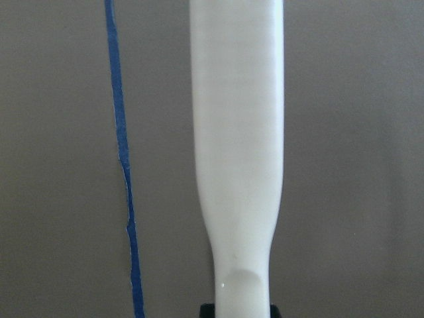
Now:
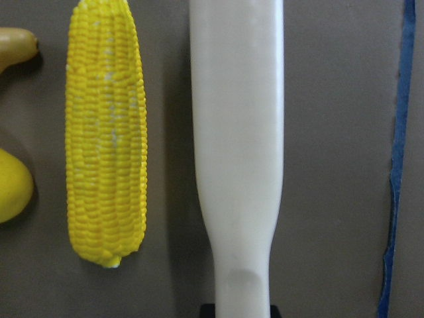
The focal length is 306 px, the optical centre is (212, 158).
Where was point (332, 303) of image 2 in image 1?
[87, 272]
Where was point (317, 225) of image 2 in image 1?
[64, 201]
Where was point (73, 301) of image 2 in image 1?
out of view
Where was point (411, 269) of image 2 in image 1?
[153, 241]
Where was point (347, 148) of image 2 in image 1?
[79, 135]
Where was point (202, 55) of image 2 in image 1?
moved
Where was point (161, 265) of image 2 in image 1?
out of view
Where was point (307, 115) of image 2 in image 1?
[44, 111]
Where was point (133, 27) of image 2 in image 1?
out of view
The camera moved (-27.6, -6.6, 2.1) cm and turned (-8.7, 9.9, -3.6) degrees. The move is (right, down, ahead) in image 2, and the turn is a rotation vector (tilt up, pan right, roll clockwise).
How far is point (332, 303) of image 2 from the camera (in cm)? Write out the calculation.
Match in image 1: (87, 272)
Lens distortion: small
Corrected for the turn = (87, 272) rotated by (8.7, -9.9, 3.6) degrees = (21, 219)
Disparity in x = 21 - 332 = -311 px
Pixels from centre = 21 - 212 = -191 px
Depth = (focal length * move right - pixels from centre * move ahead) / disparity = (306 * (-27.6) - (-191) * 2.1) / (-311) = (-8445.6 - (-401.1)) / (-311) = -8044.5 / (-311) = 25.9 cm
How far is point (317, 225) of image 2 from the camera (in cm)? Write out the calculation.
Match in image 1: (64, 201)
Lens distortion: small
Corrected for the turn = (64, 201) rotated by (8.7, -9.9, 3.6) degrees = (-8, 144)
Disparity in x = -8 - 317 = -325 px
Pixels from centre = -8 - 212 = -220 px
Depth = (focal length * move right - pixels from centre * move ahead) / disparity = (306 * (-27.6) - (-220) * 2.1) / (-325) = (-8445.6 - (-462)) / (-325) = -7983.6 / (-325) = 24.6 cm
